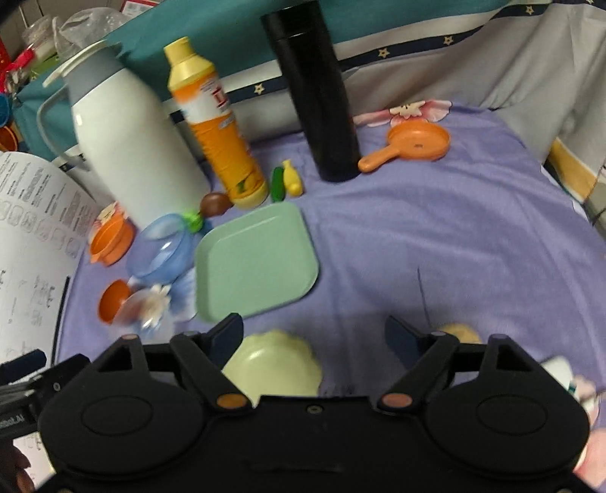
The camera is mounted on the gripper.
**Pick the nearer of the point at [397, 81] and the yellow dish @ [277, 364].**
the yellow dish @ [277, 364]

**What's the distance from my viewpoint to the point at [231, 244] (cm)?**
34.1 cm

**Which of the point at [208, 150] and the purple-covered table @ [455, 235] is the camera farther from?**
the point at [208, 150]

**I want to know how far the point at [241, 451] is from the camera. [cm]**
4.1 cm

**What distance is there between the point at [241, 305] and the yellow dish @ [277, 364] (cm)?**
8.0 cm

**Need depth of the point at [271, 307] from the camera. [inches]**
10.6 in

